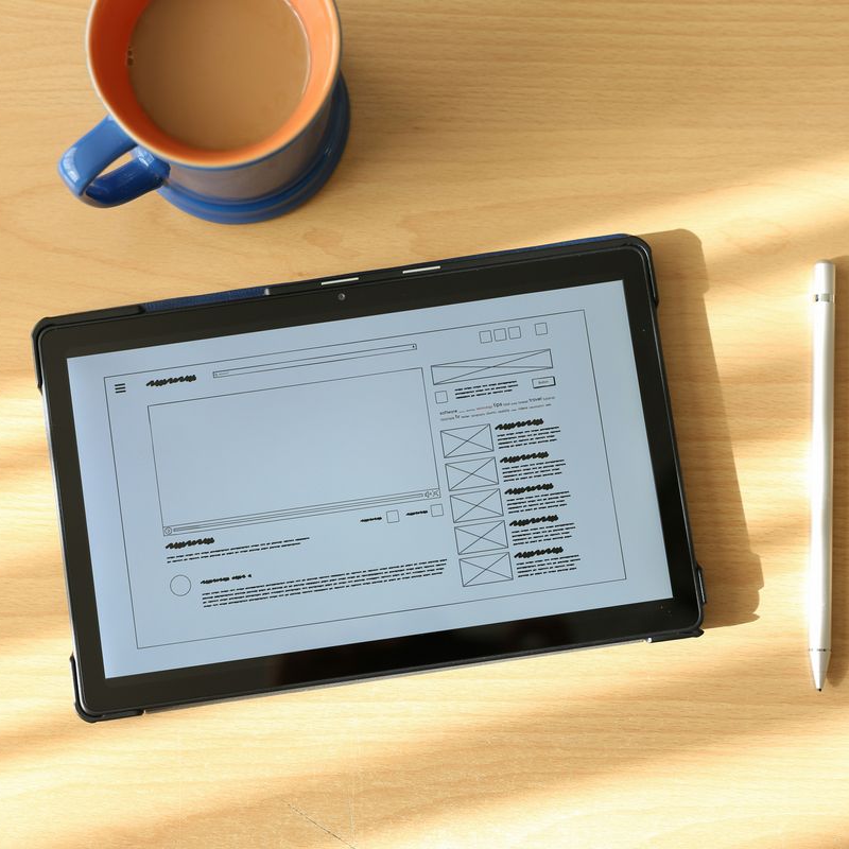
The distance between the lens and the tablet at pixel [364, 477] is 19.0 inches.
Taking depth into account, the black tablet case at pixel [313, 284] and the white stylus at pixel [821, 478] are 8.5 inches apart.
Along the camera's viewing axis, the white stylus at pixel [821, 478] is 19.1 inches out.
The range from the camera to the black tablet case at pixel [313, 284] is 19.1 inches.
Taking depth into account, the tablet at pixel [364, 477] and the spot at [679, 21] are 8.9 inches apart.
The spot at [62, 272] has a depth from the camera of 19.6 inches.
